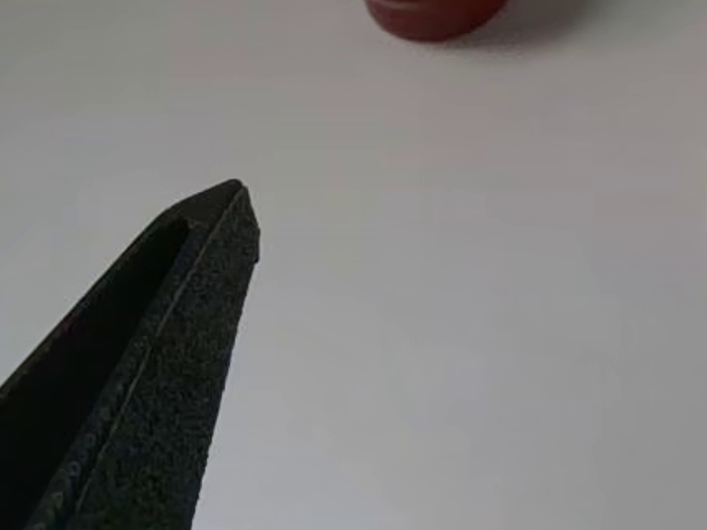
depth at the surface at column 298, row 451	38.2 cm
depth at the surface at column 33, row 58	54.3 cm
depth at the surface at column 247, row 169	46.6 cm
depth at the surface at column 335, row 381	39.4 cm
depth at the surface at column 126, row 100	51.0 cm
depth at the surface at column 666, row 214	39.6 cm
